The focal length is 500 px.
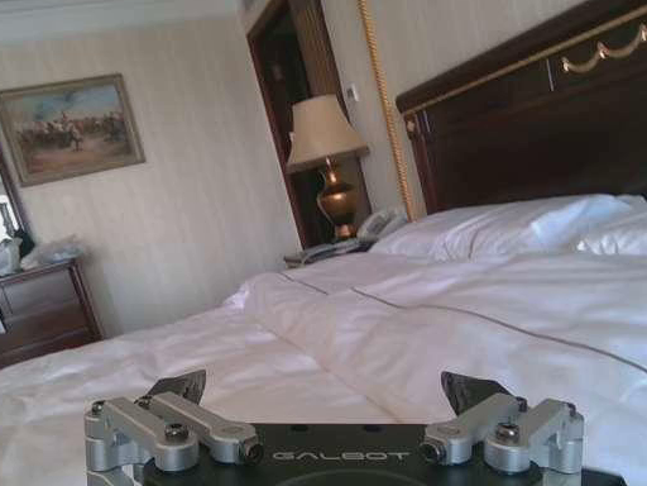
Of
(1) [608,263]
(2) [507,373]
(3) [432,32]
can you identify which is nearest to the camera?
(2) [507,373]

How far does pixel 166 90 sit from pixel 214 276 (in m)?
1.367

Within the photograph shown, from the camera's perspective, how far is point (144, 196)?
135.00 inches

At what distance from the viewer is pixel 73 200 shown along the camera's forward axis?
3244 millimetres

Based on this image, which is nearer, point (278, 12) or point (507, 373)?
point (507, 373)

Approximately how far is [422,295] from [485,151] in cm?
108.5

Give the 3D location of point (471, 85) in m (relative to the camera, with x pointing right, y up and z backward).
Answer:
(0.524, 0.556, -1.800)

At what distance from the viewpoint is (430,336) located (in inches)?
27.46

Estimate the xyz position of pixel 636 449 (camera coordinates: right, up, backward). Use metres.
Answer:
(0.252, -0.167, -0.400)

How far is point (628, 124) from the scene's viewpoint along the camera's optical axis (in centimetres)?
132.8

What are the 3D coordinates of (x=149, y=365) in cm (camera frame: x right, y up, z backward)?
(-41.0, -28.8, -113.6)

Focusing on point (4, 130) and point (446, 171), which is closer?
point (446, 171)

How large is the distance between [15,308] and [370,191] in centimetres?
209.0

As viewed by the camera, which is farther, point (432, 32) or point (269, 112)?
point (269, 112)

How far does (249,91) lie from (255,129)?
283mm

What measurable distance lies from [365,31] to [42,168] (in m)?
2.245

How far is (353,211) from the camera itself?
2.598 metres

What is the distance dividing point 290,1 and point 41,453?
9.135 feet

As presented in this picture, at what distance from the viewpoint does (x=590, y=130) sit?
143.2 cm

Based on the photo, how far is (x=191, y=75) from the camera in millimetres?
3567

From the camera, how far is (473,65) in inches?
69.55

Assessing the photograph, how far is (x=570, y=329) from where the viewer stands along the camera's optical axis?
1.931 feet

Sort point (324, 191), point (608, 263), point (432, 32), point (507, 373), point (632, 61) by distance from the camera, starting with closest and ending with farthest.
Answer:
point (507, 373)
point (608, 263)
point (632, 61)
point (432, 32)
point (324, 191)
